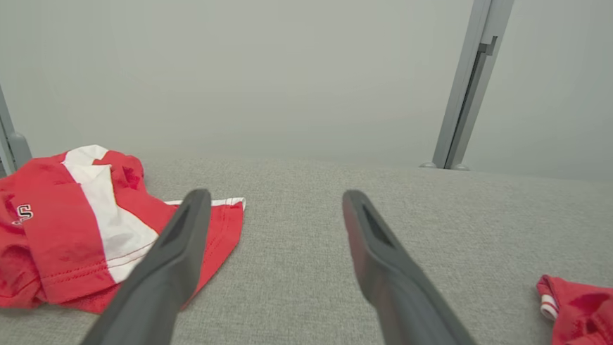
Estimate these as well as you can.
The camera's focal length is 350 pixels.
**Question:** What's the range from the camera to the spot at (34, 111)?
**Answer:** 74.4 cm.

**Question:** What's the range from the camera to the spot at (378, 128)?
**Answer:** 73.1 cm.

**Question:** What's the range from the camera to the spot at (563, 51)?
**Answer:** 64.6 cm.

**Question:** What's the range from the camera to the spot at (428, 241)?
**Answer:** 30.4 cm.

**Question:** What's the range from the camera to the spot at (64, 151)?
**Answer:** 78.3 cm.

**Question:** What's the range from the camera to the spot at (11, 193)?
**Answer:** 26.3 cm.

